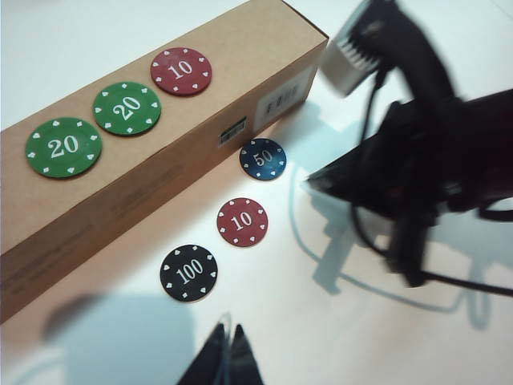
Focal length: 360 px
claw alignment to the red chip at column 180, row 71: left by 4.5 cm / up by 3.4 cm
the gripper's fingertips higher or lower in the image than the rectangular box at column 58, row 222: lower
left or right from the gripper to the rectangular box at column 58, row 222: left
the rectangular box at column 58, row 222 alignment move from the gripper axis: left by 9.8 cm / down by 2.6 cm
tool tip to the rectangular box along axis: 9.3 cm
